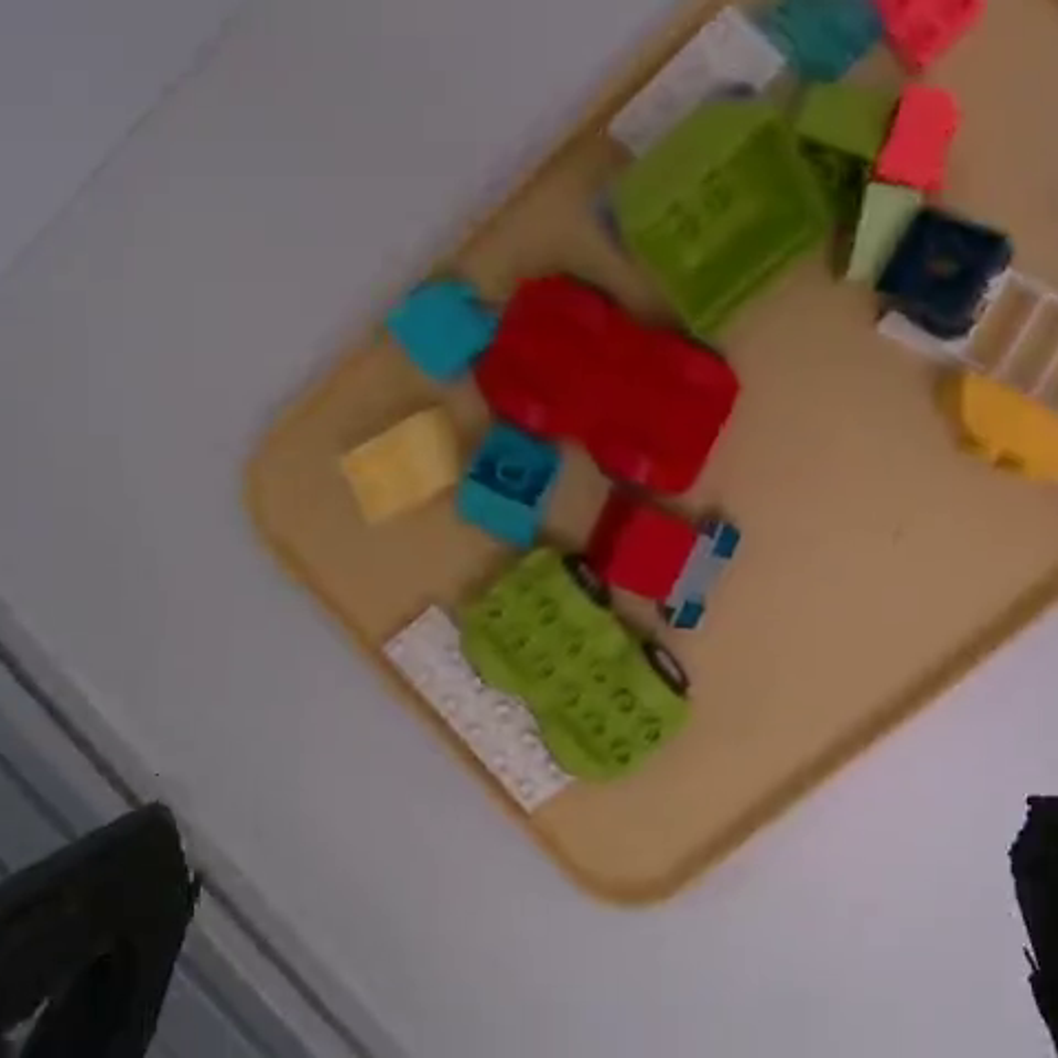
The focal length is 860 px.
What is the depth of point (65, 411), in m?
0.388
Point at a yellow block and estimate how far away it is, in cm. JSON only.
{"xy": [400, 466], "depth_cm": 35.2}
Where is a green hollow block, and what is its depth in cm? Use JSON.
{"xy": [719, 210], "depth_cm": 32.0}
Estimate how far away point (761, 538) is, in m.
0.357
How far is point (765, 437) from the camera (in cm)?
35.1
